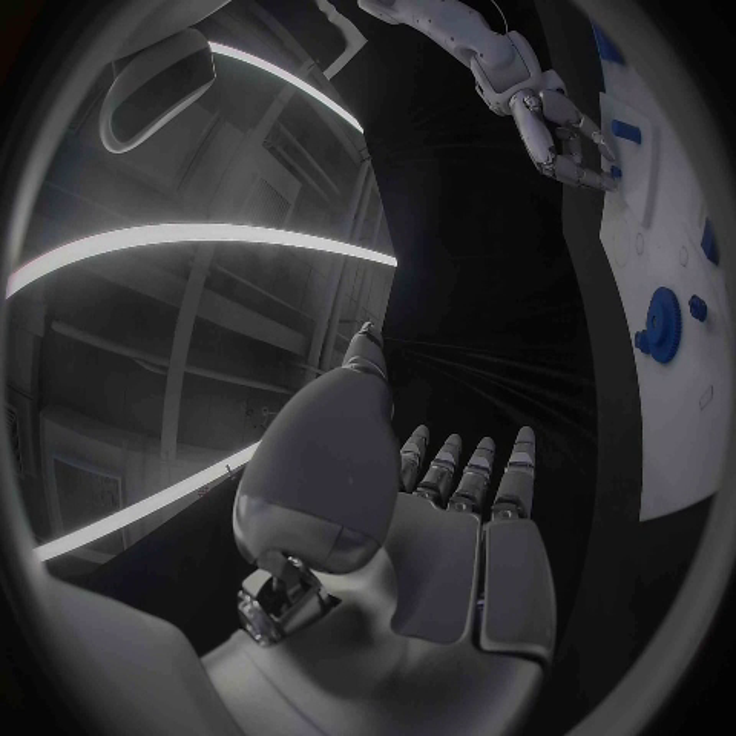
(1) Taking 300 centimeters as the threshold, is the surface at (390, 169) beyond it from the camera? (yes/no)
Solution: no
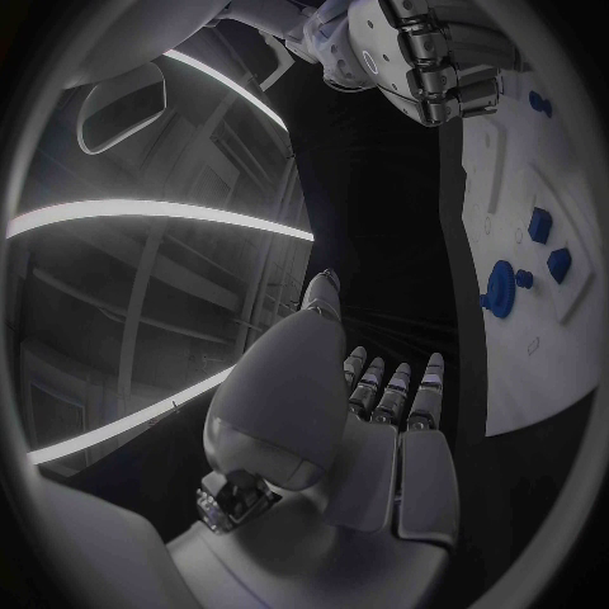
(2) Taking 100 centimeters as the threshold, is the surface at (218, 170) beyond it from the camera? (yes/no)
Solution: yes
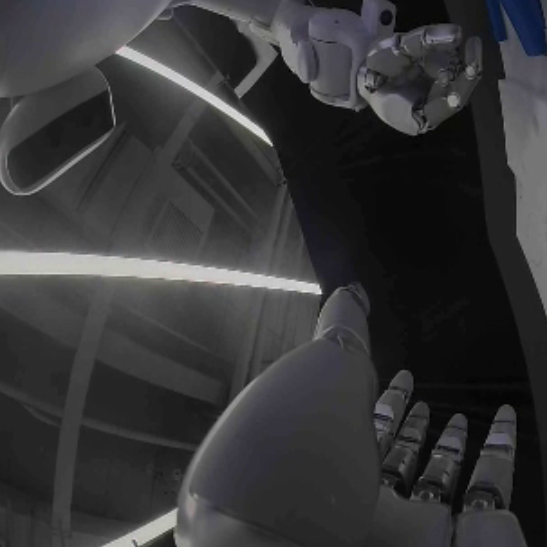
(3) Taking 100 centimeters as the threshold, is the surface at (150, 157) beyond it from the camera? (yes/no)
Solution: yes
